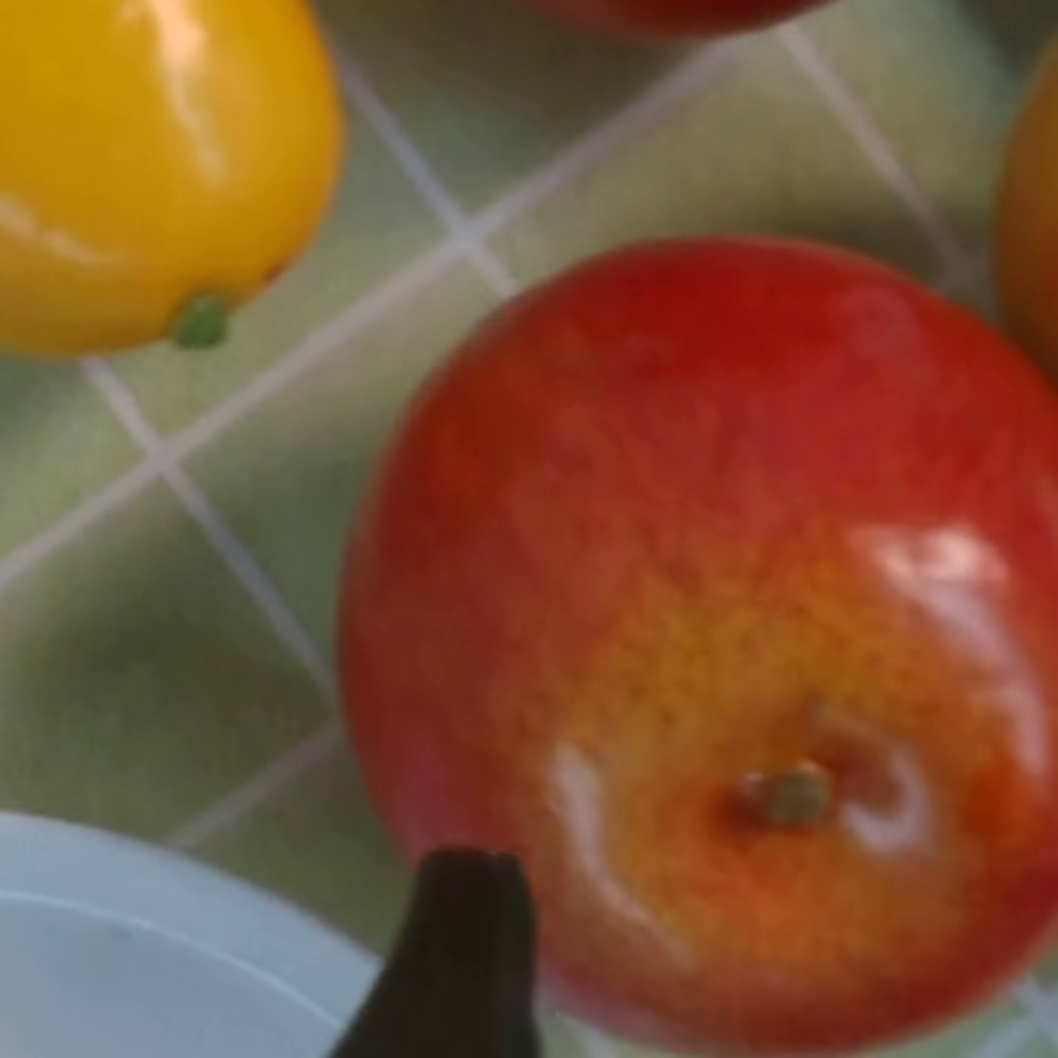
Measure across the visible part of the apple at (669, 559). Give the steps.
Actual span ≈ 7.6 cm
Edge pixels: (458, 348), (1051, 942)
Apparent span = sqrt((1051 - 458)^2 + (942 - 348)^2) = 839 px
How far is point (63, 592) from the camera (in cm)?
22.3
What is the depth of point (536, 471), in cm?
15.4
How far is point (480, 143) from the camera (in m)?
0.225
